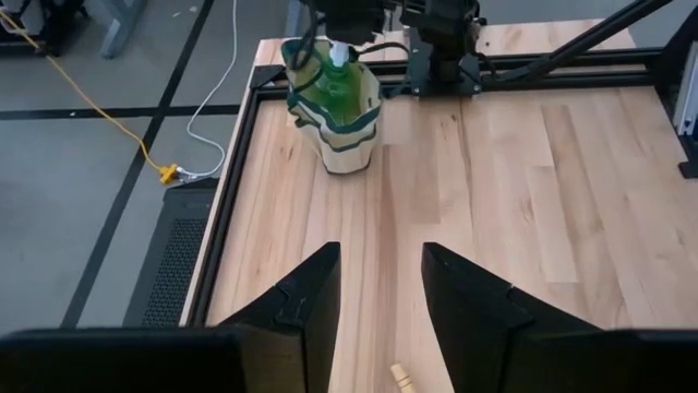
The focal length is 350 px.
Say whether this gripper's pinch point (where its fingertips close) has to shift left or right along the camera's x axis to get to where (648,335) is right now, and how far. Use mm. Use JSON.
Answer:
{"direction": "right", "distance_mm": 20}

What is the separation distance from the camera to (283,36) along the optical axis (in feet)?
7.059

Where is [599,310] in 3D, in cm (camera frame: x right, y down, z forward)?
(32.3, 14.5, 45.6)

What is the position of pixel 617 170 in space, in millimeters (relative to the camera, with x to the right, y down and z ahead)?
(416, -45, 546)

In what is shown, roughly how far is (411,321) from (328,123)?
0.295 meters

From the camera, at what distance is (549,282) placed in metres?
0.480

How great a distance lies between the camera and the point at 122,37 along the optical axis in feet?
7.625

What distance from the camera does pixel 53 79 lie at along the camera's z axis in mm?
2207

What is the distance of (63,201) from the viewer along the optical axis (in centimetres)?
173.5

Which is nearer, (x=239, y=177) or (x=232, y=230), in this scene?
(x=232, y=230)

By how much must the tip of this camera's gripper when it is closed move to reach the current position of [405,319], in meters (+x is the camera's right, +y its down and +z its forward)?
(0.063, 0.144, 0.371)

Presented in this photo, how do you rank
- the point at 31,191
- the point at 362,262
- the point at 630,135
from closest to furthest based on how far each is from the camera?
the point at 362,262 < the point at 630,135 < the point at 31,191

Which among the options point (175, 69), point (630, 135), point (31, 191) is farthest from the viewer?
point (175, 69)

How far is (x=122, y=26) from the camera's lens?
2331mm

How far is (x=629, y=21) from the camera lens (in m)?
0.512

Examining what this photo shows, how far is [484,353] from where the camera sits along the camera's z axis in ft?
0.221

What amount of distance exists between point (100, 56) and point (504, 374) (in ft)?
9.596

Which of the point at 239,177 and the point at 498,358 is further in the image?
the point at 239,177

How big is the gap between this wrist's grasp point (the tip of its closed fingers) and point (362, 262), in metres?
0.423

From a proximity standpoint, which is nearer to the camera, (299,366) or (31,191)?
(299,366)

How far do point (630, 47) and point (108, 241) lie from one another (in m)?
1.934

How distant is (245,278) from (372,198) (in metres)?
0.234

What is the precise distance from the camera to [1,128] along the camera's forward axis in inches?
80.33

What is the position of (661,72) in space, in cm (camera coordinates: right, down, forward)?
(53.0, -21.7, 59.8)

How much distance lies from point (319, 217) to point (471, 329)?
19.84 inches

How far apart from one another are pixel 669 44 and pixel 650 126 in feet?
0.431

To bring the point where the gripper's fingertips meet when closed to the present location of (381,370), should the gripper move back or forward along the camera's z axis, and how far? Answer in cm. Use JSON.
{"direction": "forward", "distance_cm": 34.4}
